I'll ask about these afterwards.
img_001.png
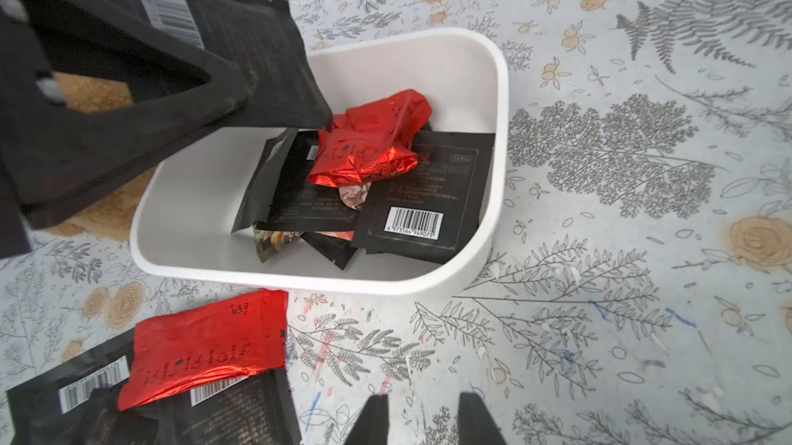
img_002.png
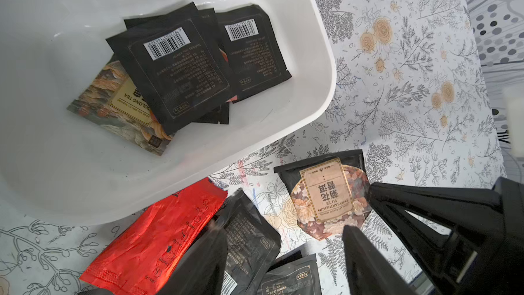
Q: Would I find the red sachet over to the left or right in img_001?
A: Left
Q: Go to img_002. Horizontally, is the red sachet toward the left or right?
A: Left
